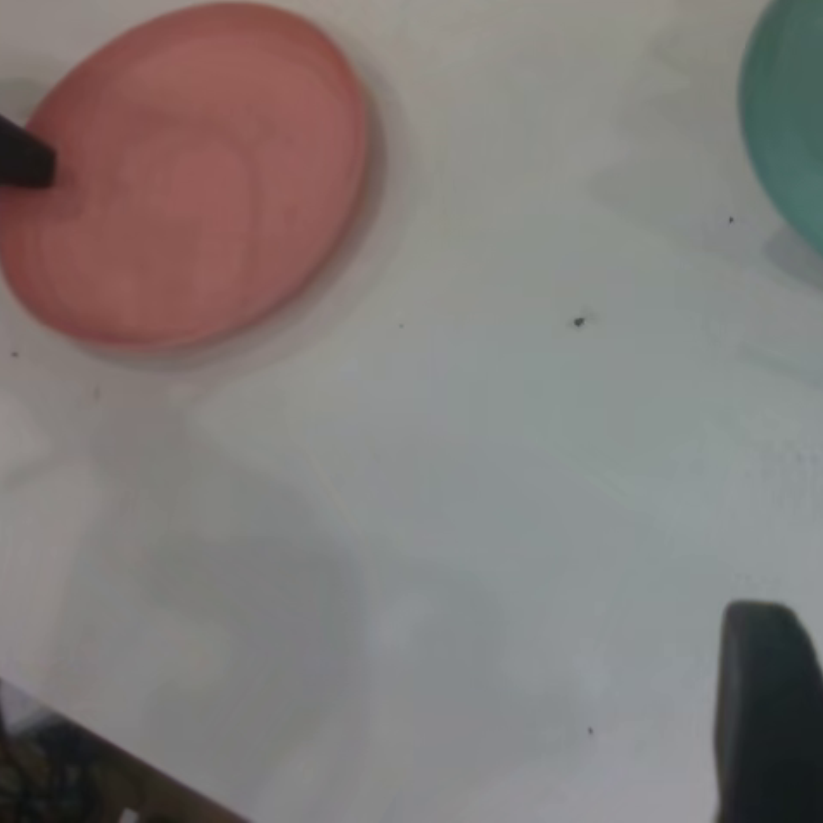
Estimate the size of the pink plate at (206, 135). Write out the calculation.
Actual span ≈ 20.0 cm
Edges: (15, 293), (350, 70)
Span in the image = √((350 - 15)² + (293 - 70)²) = 402 px
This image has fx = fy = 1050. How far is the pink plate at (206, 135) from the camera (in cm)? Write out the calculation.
Distance from the camera = focal length · actual span / span in the image = 1050 · 20.0 / 402 = 52.2 cm
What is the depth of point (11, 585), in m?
0.480
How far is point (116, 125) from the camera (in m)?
0.564
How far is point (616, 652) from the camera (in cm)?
39.9
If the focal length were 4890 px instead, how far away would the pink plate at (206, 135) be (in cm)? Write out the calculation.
Distance from the camera = focal length · actual span / span in the image = 4890 · 20.0 / 402 = 243.3 cm
